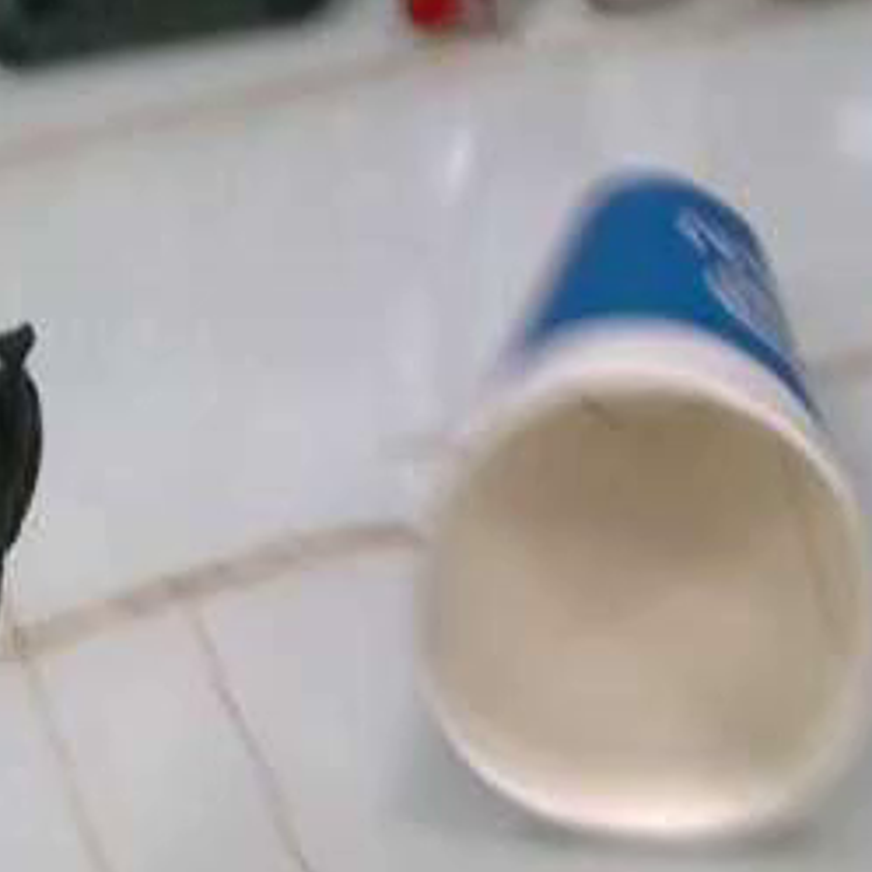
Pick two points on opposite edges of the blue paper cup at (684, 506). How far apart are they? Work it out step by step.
True size ~ 9.0 cm
Edge pixels: (443, 506), (856, 506)
Apparent size = 856 - 443 = 413 px
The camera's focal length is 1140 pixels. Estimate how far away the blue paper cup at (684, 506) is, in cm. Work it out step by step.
Depth = focal length * true size / apparent size = 1140 * 9.0 / 413 = 24.8 cm
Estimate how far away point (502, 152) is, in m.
0.525
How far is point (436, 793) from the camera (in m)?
0.290
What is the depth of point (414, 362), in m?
0.422
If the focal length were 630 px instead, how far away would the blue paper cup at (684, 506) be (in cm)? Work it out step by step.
Depth = focal length * true size / apparent size = 630 * 9.0 / 413 = 13.7 cm
